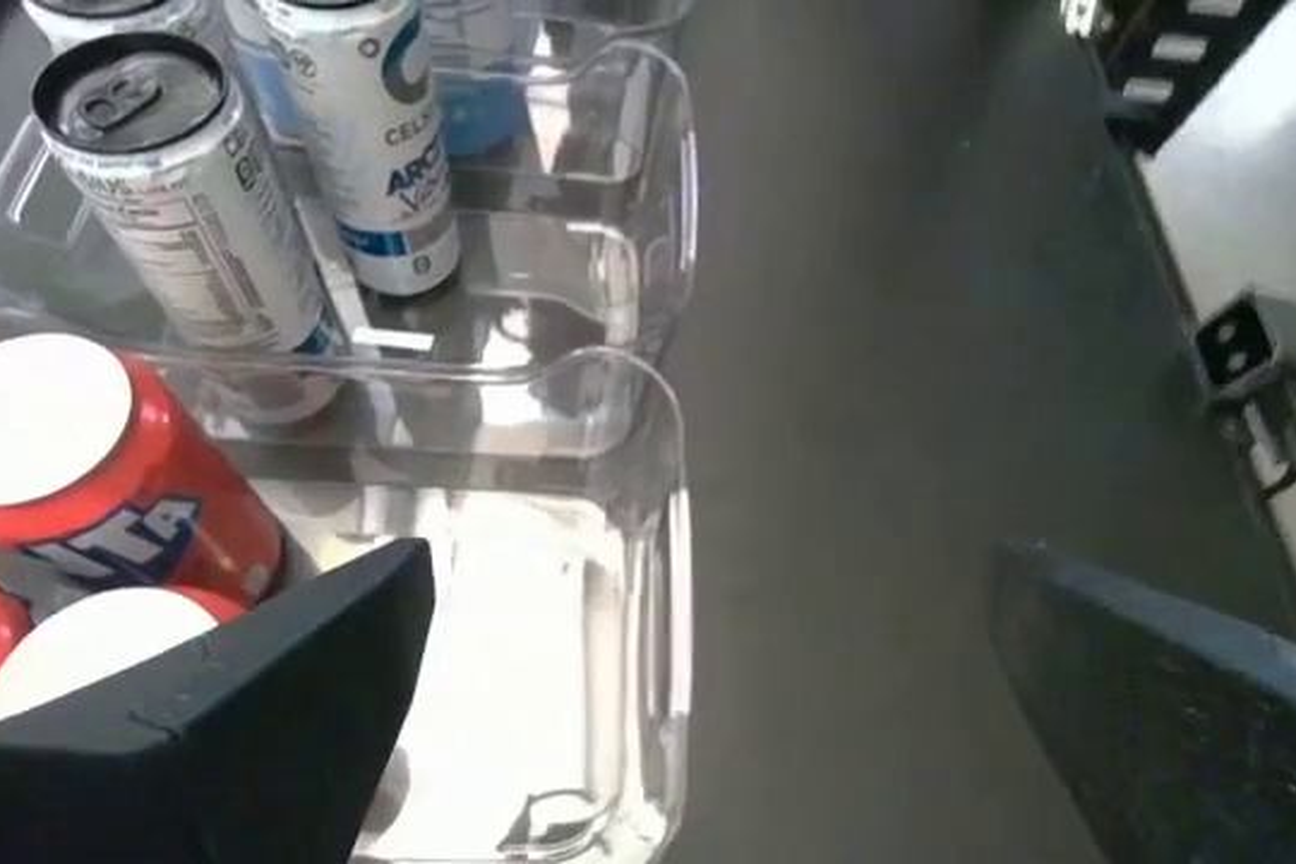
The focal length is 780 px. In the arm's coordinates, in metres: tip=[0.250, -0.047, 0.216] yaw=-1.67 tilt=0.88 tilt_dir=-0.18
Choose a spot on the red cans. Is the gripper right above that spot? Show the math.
Red cans: at (44, 457)
Where the gripper would land: (619, 778)
Offset right in the image ≈ -0.164 m
Offset up in the image ≈ 0.061 m
Image right, in the arm's axes = (cos(yaw), sin(yaw)) = (cos(-1.67), sin(-1.67)) = (-0.099, -0.995)
Image up, in the arm's axes = (-sin(yaw), cos(yaw)) = (0.995, -0.099)
Move = offset right × image right + offset up × image up = -0.164 × (-0.099, -0.995) + 0.061 × (0.995, -0.099) = (0.077, 0.157) m
New position = tip + move = (0.250, -0.047) + (0.077, 0.157) = (0.327, 0.110) m
Length of the move = √(0.077² + 0.157²) = 0.175 m
Lined up (within 0.02 m)? 0.175 ≥ 0.02, so no
